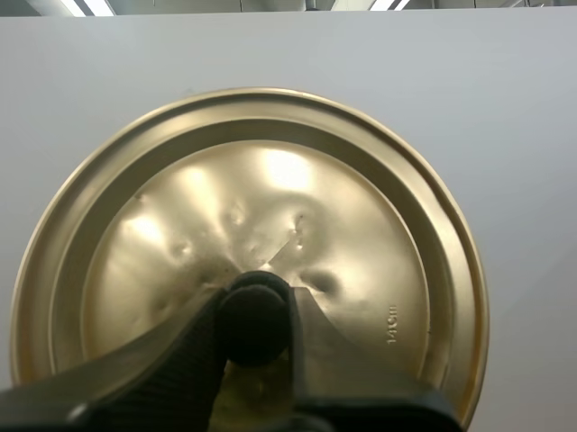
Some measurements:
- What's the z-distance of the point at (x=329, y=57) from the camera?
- Roughly 40.5 centimeters from the viewpoint.
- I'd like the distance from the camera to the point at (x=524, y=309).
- I'd estimate 48.8 centimeters.
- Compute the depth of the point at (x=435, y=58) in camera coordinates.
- I'd estimate 42.3 centimeters.
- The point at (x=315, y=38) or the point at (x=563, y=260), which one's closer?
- The point at (x=315, y=38) is nearer the lens.
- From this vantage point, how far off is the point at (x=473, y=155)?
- Depth: 44.7 centimeters.
